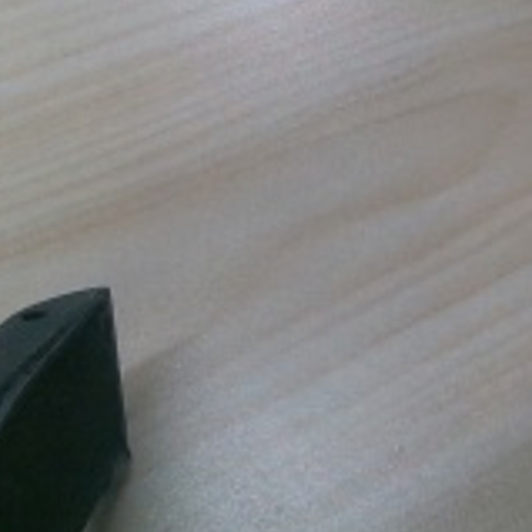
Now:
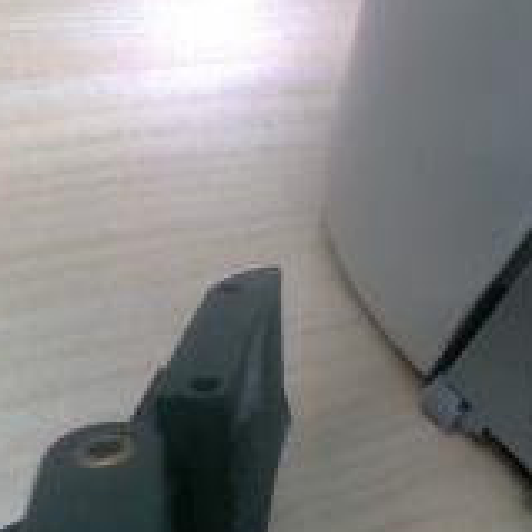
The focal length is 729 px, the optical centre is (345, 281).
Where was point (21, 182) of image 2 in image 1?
out of view
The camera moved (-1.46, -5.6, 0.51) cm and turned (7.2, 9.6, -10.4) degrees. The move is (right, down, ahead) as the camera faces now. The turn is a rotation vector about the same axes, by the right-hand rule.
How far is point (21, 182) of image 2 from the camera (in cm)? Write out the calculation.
Same point in image 1: out of view, so can't triangulate
Depth by eye ~ 15.6 cm
